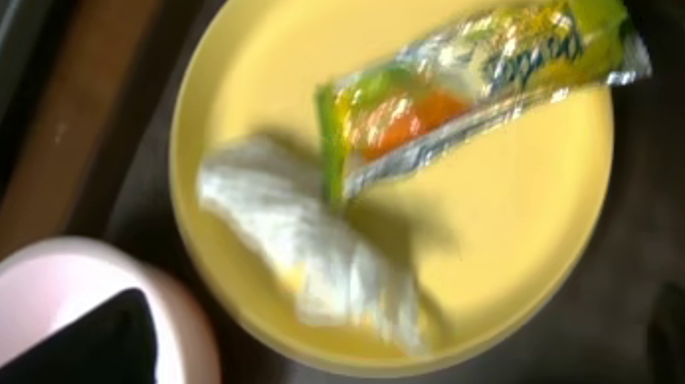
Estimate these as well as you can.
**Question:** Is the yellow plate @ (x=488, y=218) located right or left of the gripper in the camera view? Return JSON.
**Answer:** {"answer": "right"}

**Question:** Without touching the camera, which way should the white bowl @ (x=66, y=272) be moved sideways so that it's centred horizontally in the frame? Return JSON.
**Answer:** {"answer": "right"}

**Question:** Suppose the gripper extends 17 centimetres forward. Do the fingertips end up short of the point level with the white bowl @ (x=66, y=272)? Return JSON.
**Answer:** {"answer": false}

